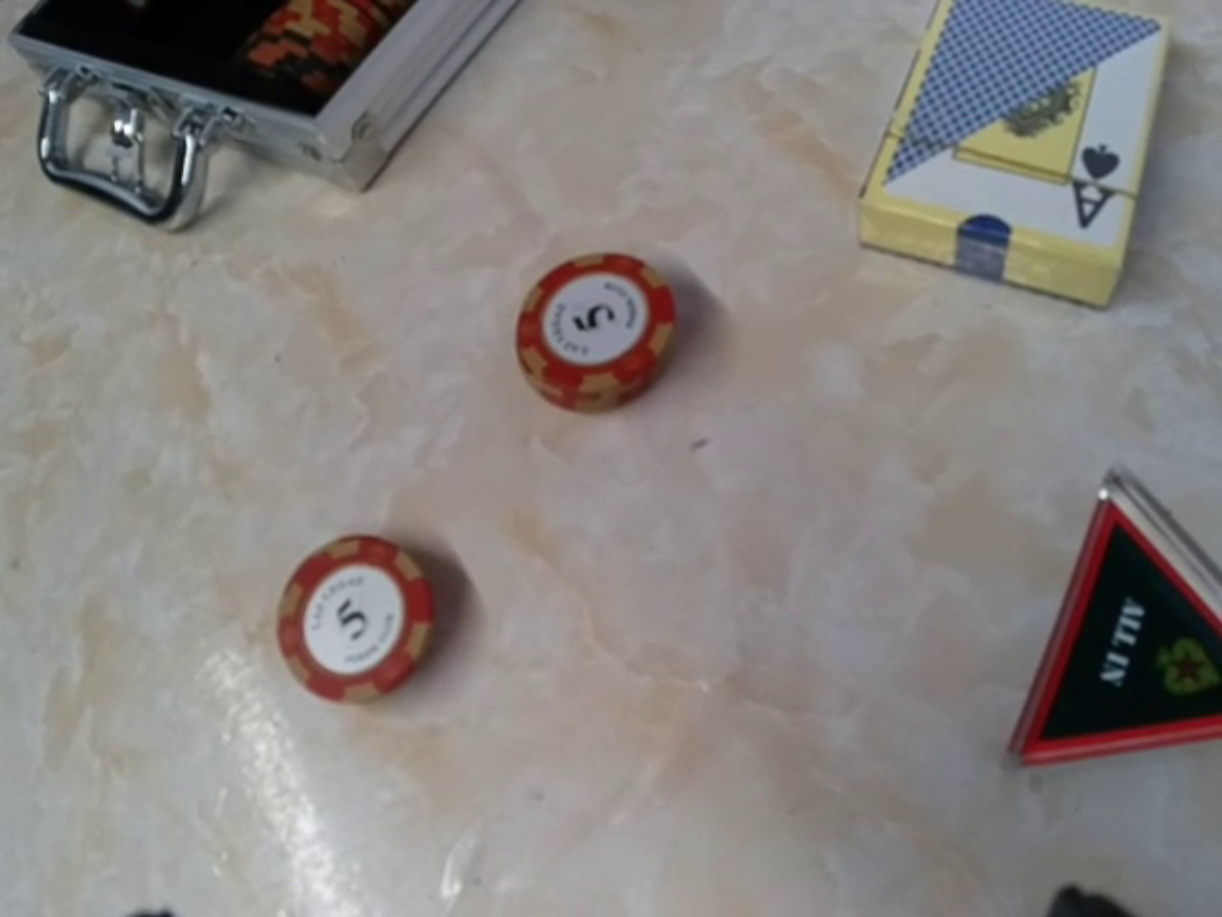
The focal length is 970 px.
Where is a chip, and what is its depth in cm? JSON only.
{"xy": [354, 621], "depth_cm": 22.4}
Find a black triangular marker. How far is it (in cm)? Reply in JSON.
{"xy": [1131, 669], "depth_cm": 18.6}
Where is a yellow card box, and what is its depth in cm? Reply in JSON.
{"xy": [1012, 157], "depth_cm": 22.5}
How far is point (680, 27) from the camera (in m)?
0.299
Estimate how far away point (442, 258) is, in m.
0.281
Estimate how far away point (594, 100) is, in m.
0.294
